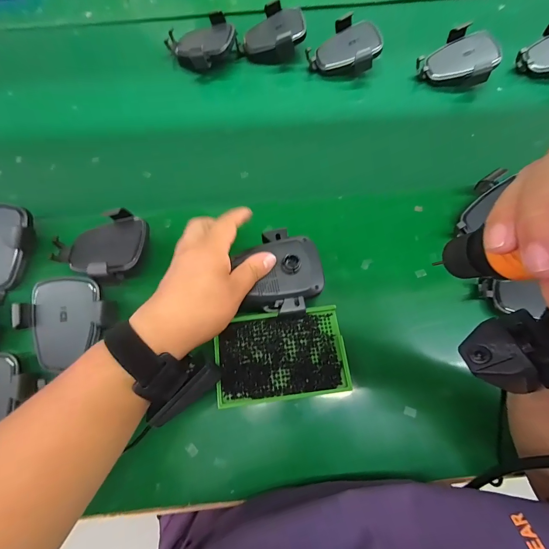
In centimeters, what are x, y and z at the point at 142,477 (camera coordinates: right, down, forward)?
(-13.0, 19.9, 29.2)

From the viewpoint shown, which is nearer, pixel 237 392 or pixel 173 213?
pixel 237 392

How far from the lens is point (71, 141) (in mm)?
485

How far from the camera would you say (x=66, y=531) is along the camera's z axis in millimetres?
214

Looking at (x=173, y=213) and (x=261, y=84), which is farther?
(x=173, y=213)

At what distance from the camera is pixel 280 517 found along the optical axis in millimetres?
237

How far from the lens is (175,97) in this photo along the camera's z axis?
0.569 m

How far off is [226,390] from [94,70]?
582 millimetres

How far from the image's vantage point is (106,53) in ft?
1.739

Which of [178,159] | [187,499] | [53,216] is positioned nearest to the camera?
[187,499]

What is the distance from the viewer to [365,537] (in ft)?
0.686

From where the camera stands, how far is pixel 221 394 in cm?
30.7

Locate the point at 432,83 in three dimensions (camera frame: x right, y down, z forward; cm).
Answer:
(25.3, -30.7, 47.9)

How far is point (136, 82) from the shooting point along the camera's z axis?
54.2cm

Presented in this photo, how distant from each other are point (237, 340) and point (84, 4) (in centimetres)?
69.4

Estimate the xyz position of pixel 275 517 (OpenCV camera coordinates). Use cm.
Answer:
(0.1, 19.4, 23.8)

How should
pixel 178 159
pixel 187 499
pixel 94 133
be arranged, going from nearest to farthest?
pixel 187 499 < pixel 94 133 < pixel 178 159

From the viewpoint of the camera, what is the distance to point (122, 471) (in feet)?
0.956

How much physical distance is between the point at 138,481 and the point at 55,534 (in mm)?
90

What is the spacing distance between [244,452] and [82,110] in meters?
0.572

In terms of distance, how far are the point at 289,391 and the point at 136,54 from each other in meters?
0.633

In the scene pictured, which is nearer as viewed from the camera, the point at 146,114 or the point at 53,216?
the point at 53,216

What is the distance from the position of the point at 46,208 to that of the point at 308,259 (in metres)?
0.419
